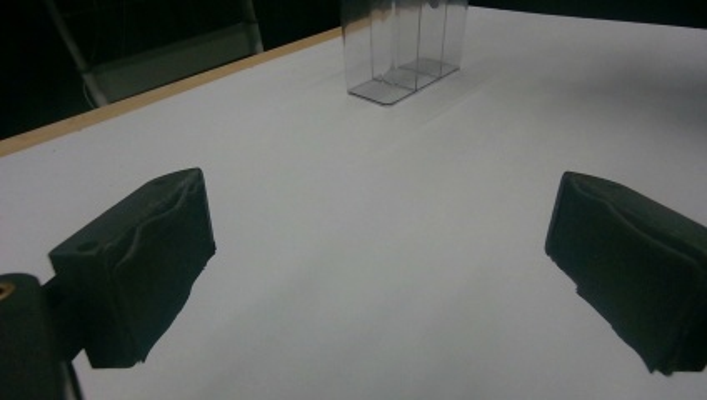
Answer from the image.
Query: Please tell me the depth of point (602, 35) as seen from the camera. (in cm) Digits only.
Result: 46.8
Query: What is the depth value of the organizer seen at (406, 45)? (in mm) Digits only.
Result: 326
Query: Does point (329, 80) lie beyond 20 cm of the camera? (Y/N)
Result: Y
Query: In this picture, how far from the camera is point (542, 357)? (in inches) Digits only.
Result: 6.0
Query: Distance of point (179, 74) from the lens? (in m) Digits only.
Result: 1.658
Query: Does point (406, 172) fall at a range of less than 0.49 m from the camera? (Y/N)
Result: Y
